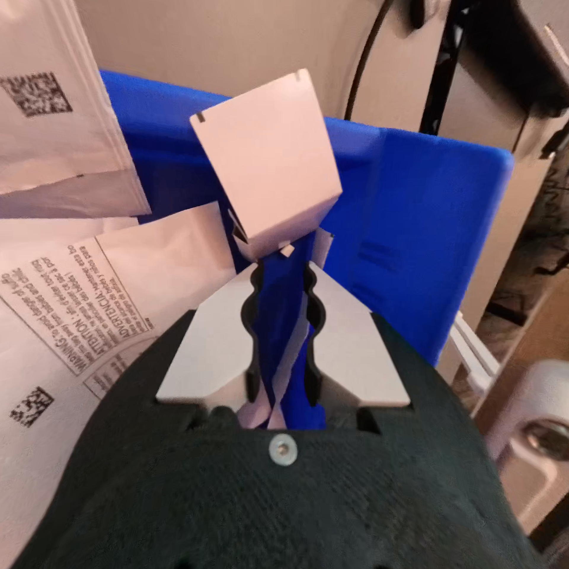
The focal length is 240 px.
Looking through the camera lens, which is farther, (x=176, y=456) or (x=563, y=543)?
(x=563, y=543)

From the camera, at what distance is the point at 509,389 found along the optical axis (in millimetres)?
83

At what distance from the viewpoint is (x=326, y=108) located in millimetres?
145

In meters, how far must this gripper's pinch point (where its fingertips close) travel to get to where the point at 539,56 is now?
0.223

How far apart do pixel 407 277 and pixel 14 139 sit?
5.55 inches

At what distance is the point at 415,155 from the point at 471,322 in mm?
287

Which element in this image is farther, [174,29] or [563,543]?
[174,29]

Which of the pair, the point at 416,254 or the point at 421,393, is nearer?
the point at 421,393

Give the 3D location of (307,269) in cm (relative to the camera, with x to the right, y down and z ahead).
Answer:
(1.2, -0.8, 12.5)

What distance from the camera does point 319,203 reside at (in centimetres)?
10.4

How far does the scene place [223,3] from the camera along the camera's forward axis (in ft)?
0.367

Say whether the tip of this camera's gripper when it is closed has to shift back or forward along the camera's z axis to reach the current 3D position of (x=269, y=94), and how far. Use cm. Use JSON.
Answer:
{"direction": "back", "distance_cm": 6.6}

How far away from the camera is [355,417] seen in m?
0.061

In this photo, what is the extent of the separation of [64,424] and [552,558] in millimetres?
177

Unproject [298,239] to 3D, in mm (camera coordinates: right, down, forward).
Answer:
(10, -31, 167)

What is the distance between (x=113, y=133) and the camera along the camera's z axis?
0.078 m

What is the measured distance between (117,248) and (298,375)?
165mm

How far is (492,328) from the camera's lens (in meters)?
1.757

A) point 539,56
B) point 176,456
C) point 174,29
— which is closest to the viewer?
point 176,456

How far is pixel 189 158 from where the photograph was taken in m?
0.115

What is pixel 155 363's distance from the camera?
2.86 inches

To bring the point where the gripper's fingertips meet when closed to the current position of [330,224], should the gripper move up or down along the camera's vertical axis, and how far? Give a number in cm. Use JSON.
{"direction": "up", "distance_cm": 2.3}

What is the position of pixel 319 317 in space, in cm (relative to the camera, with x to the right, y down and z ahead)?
(1.5, 1.4, 10.2)

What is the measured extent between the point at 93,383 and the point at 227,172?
10.8 centimetres

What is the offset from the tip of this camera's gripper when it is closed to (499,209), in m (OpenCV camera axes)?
(0.212, -0.059, 0.083)

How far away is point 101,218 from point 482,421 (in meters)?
0.184

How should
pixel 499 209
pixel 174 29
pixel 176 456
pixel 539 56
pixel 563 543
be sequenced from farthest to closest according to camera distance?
1. pixel 499 209
2. pixel 539 56
3. pixel 174 29
4. pixel 563 543
5. pixel 176 456
